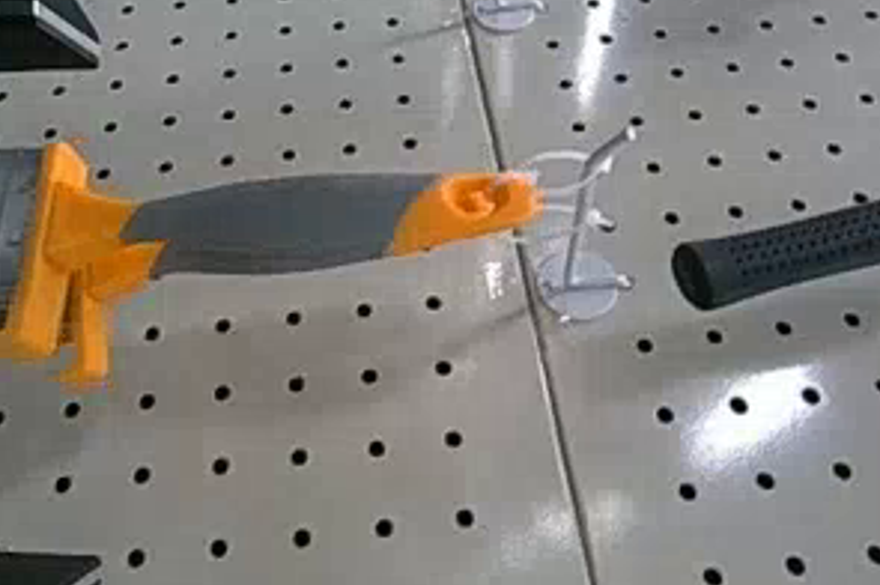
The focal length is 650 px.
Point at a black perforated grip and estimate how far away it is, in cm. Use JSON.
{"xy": [729, 270], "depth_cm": 20.6}
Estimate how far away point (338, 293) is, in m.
0.270
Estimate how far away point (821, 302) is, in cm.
26.5
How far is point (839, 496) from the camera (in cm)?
23.0
